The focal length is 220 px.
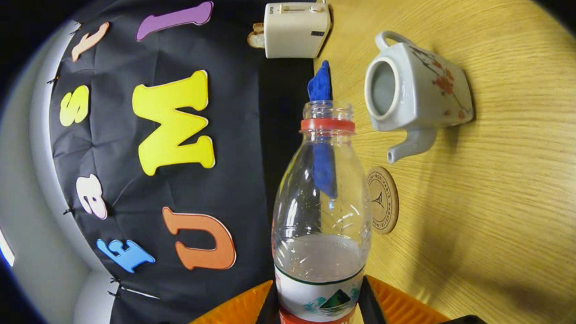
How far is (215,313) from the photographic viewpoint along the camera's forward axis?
8.1cm

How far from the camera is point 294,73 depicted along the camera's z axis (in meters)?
0.629

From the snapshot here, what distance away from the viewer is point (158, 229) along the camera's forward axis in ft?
2.383

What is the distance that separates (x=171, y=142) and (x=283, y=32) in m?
0.518

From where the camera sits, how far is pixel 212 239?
71.0 centimetres

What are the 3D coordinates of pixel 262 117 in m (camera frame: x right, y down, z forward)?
(-0.080, -0.155, 0.639)

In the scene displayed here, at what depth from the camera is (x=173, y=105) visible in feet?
2.109

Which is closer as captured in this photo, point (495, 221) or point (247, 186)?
point (495, 221)

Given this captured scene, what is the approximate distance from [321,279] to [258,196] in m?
0.598

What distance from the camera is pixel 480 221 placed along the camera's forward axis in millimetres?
100

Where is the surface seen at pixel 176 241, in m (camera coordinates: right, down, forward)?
(-0.458, 0.330, 0.725)

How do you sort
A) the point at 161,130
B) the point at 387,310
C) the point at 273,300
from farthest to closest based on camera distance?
the point at 161,130
the point at 273,300
the point at 387,310

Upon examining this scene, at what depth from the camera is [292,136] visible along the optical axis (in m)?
0.647

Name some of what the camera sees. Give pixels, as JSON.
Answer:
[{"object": "clear plastic water bottle", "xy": [321, 229]}]

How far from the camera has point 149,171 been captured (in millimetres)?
682

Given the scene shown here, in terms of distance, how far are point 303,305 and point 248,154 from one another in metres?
0.591

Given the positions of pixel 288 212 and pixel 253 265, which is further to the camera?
pixel 253 265

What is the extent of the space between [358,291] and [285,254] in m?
0.052
